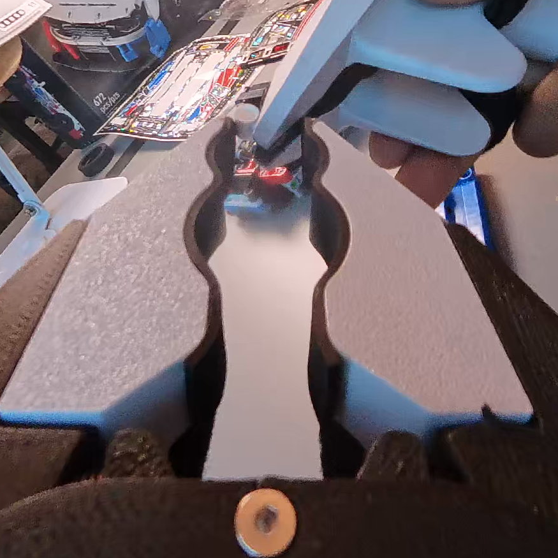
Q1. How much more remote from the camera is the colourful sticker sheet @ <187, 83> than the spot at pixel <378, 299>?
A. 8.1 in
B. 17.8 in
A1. B

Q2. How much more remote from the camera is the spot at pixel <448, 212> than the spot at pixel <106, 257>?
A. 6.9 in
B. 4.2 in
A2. A

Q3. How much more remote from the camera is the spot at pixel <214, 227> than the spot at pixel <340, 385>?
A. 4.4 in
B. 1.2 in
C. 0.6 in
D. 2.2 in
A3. B

